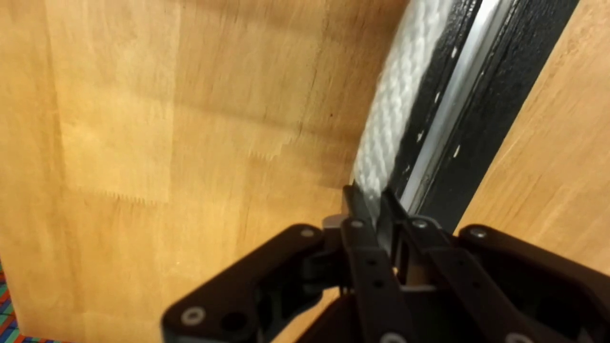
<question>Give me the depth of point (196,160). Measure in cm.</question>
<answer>25.7 centimetres</answer>
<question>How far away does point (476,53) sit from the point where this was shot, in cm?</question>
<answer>15.7 centimetres</answer>
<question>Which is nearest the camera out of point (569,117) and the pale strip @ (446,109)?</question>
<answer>The pale strip @ (446,109)</answer>
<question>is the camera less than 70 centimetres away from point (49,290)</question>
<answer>Yep</answer>
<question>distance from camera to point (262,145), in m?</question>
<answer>0.250 metres</answer>
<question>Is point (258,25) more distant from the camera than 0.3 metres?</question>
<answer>Nope</answer>
